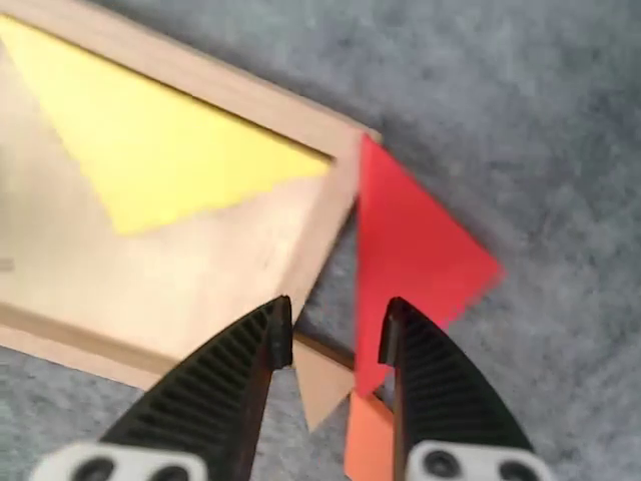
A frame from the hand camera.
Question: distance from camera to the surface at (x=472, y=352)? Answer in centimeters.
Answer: 17.9

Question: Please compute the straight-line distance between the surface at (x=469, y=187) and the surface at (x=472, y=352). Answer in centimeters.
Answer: 6.9

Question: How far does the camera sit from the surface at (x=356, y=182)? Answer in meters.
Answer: 0.144

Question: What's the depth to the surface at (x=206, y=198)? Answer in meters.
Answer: 0.149

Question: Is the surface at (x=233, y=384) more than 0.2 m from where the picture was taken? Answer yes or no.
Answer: no

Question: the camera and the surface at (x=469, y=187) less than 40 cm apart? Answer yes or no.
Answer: yes

